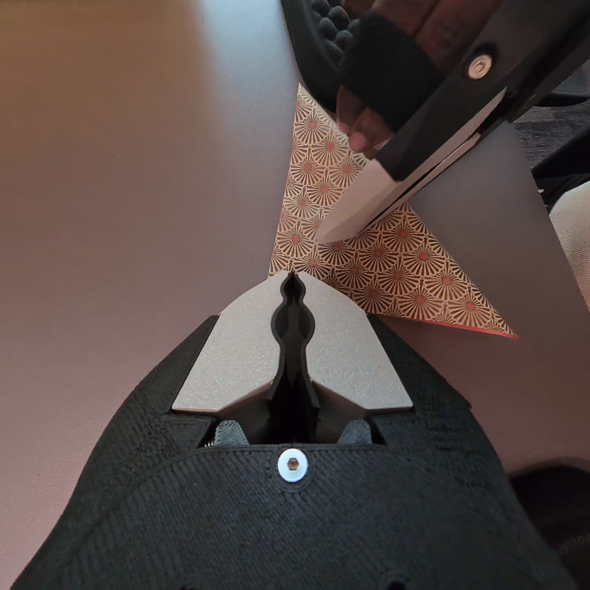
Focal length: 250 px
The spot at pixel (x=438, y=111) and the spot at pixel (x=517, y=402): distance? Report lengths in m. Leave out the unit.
0.159

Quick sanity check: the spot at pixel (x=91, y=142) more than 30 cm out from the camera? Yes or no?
No.

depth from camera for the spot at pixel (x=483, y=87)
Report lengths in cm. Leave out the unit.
7.3

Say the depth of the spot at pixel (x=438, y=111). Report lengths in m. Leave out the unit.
0.081

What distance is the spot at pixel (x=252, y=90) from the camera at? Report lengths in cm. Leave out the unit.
17.6

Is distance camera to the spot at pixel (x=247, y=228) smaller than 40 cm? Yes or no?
Yes.

